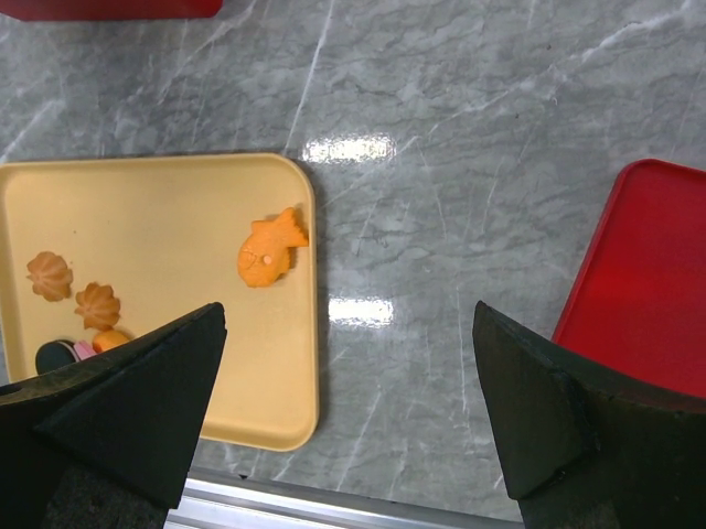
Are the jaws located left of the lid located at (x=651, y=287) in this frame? yep
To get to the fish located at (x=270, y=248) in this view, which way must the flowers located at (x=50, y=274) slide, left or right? right
